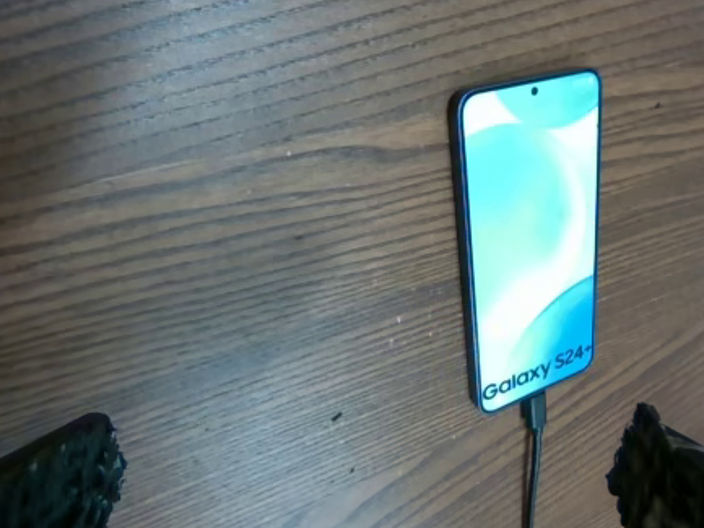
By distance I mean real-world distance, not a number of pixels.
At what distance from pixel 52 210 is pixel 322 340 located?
10.7cm

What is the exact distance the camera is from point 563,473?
317 millimetres

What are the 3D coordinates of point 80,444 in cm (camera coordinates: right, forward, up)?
(-4.3, 8.6, -2.9)

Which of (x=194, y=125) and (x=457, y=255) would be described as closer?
(x=194, y=125)

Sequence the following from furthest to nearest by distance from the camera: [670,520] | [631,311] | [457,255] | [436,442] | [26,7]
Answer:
[631,311] > [436,442] > [457,255] > [26,7] > [670,520]

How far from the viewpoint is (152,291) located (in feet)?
0.607

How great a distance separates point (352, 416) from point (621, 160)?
18.1 cm

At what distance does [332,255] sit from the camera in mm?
208

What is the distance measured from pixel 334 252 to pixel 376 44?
0.258 feet

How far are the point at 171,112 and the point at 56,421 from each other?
0.113 meters

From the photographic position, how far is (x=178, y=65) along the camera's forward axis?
16.6 centimetres

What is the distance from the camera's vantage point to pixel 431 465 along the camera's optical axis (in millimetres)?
268

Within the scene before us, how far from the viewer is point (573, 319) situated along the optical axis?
264 millimetres

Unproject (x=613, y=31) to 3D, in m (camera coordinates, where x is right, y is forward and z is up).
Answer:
(0.118, 0.229, 0.105)

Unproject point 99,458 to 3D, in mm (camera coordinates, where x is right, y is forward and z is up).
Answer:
(-43, 92, -33)

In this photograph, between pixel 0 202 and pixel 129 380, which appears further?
pixel 129 380

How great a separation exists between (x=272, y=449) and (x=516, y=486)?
158mm

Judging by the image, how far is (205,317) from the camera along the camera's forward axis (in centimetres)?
19.6

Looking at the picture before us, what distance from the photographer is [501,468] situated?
29.2 cm

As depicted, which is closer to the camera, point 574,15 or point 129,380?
point 129,380

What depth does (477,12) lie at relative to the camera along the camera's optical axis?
200 mm

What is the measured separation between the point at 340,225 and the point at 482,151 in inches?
2.56

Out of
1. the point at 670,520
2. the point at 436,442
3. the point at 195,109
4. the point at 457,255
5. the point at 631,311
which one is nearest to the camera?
the point at 670,520
